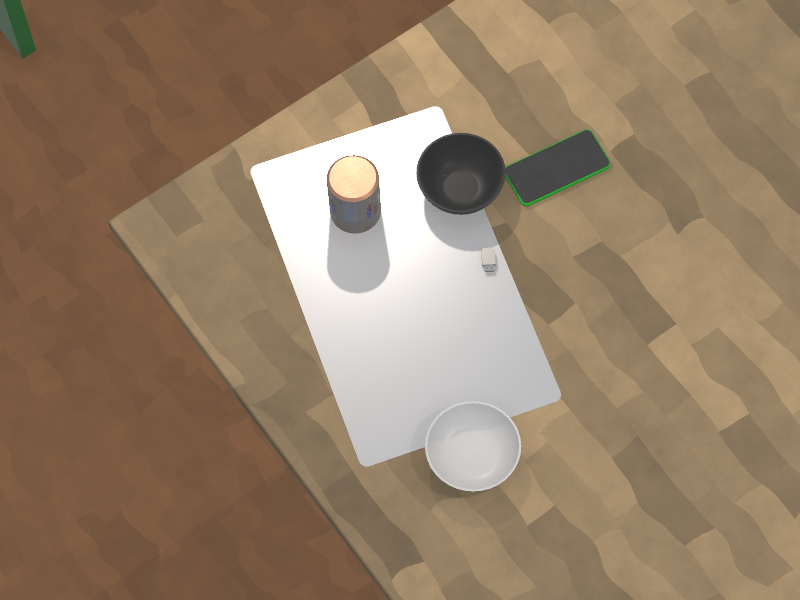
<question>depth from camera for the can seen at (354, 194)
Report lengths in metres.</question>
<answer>3.37 metres</answer>
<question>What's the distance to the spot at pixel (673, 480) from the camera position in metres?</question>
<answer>3.30 metres</answer>
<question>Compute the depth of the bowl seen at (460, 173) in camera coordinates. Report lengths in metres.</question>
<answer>3.50 metres</answer>
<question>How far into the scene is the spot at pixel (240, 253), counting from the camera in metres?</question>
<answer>3.46 metres</answer>
